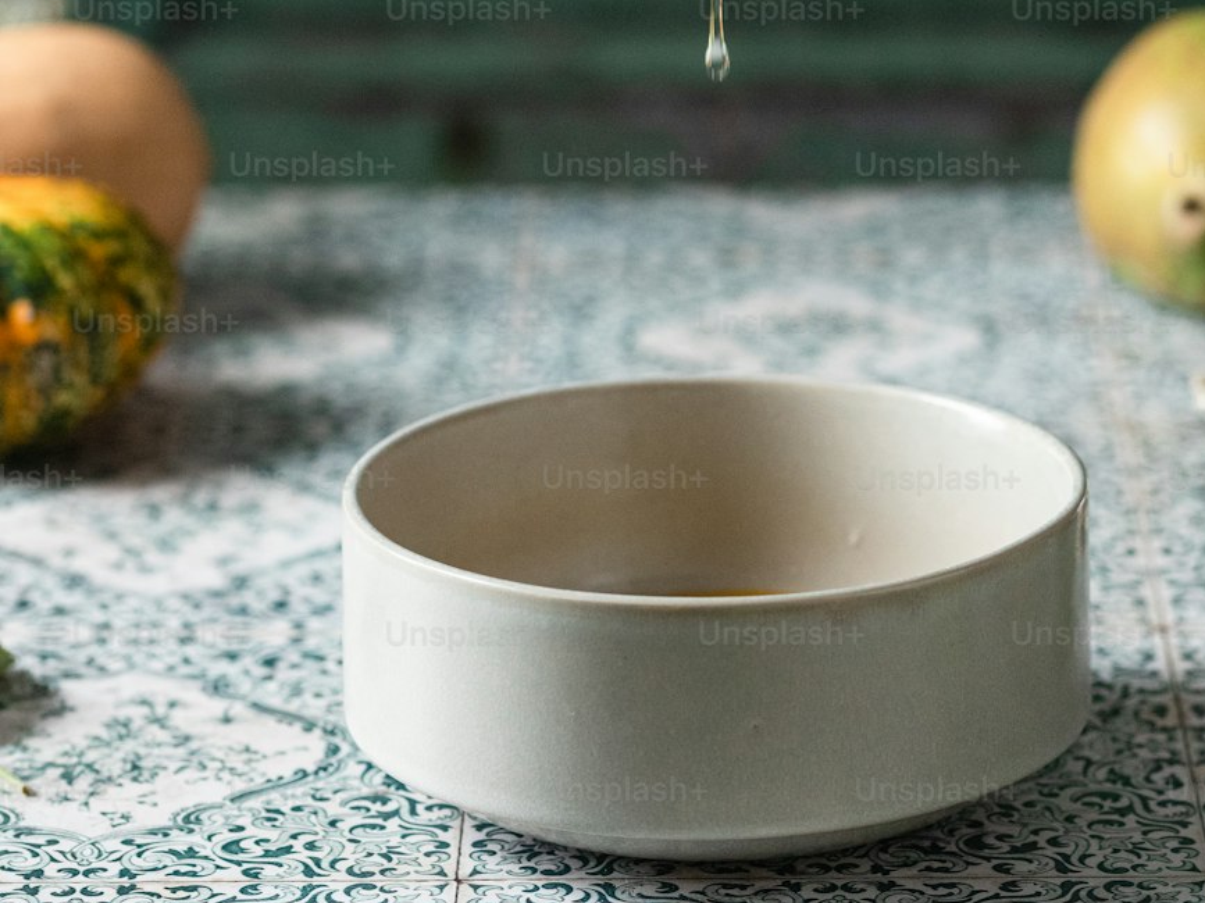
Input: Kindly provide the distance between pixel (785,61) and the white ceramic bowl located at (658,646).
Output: 0.70m.
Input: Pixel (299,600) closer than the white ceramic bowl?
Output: No.
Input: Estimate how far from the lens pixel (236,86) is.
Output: 1.33m.
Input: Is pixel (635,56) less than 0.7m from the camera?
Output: No.
